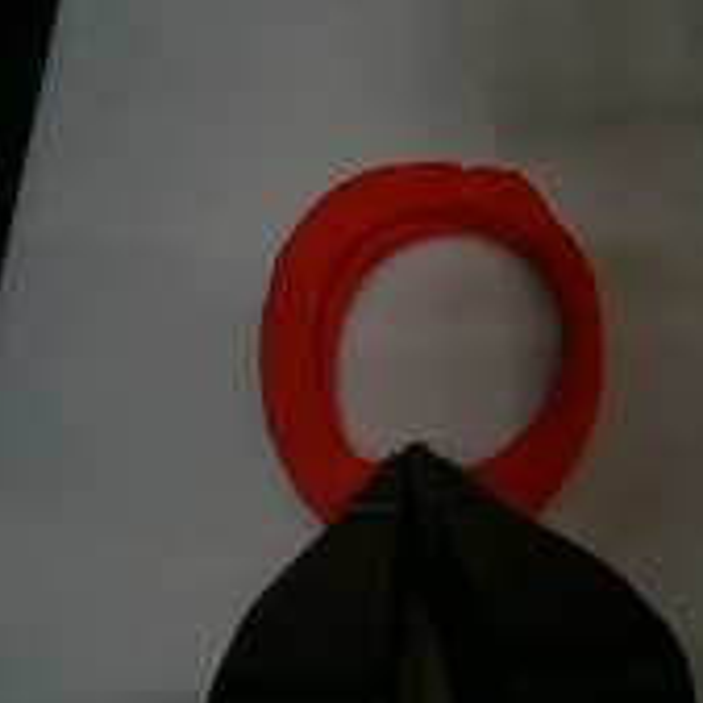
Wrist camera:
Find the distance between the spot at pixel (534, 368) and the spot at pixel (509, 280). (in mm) about 18 millimeters
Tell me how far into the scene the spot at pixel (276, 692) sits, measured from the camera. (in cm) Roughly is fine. about 7 centimeters
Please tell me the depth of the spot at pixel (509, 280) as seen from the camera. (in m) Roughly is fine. about 0.16 meters
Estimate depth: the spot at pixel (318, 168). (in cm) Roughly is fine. about 17 centimeters
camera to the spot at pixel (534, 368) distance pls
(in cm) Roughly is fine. about 15 centimeters
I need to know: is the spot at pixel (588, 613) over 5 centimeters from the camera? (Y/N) Y
